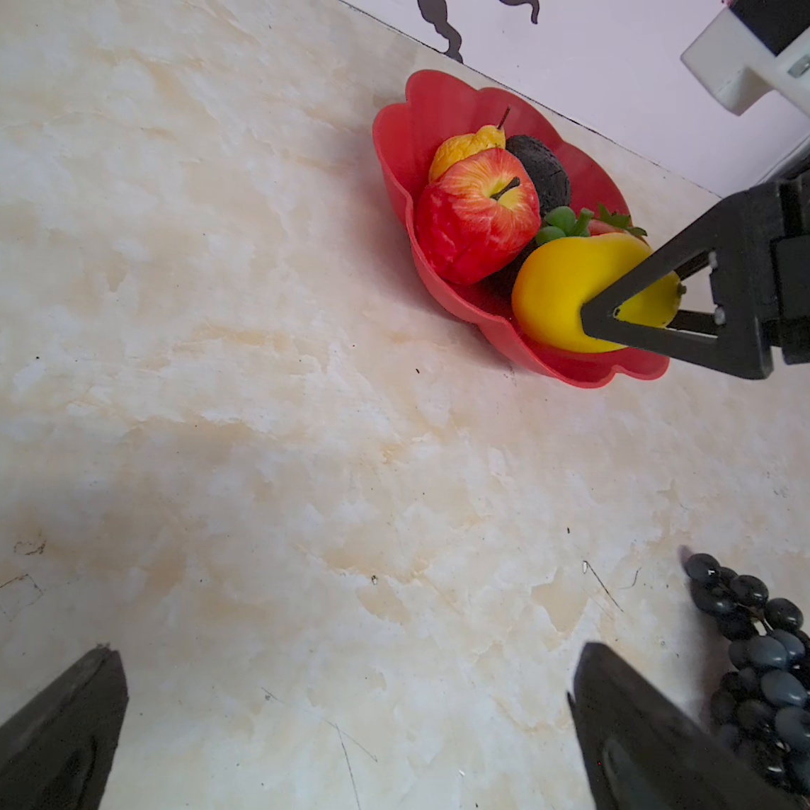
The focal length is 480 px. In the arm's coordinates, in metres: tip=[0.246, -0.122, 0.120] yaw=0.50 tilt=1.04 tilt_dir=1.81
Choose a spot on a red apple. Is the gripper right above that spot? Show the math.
Red apple: at (480, 207)
Where the gripper would land: (228, 686)
Error right in the picture ≈ 0.105 m
Error up in the picture ≈ 0.224 m
Picture right, in the arm's axes = (cos(yaw), sin(yaw)) = (cos(0.50), sin(0.50)) = (0.878, 0.479)
Picture up, in the arm's axes = (-sin(yaw), cos(yaw)) = (-0.479, 0.878)
Move = error right × picture right + error up × picture up = 0.105 × (0.878, 0.479) + 0.224 × (-0.479, 0.878) = (-0.015, 0.247) m
New position = tip + move = (0.246, -0.122) + (-0.015, 0.247) = (0.231, 0.125) m
Length of the move = √((-0.015)² + 0.247²) = 0.247 m
Lined up (within 0.02 m)? 0.247 ≥ 0.02, so no
